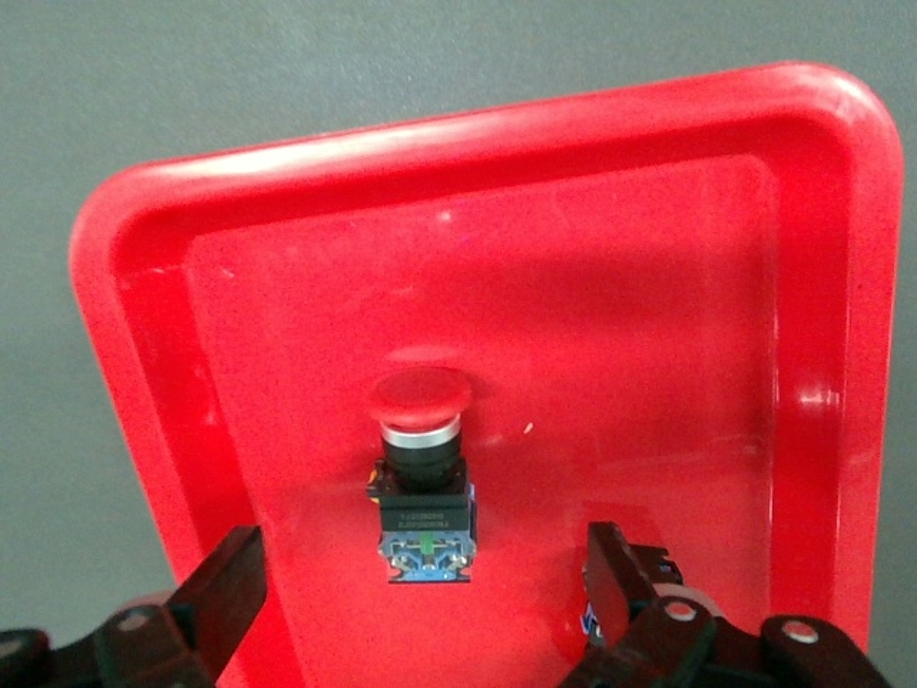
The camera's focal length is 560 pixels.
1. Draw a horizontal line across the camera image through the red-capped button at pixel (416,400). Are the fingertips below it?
Yes.
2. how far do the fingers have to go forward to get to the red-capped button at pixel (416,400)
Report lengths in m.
0.032 m more.
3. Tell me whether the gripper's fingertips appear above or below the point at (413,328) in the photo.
In the photo, the gripper's fingertips are below the point at (413,328).
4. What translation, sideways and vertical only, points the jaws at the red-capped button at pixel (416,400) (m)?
Slide 0.006 m left and 0.042 m up.
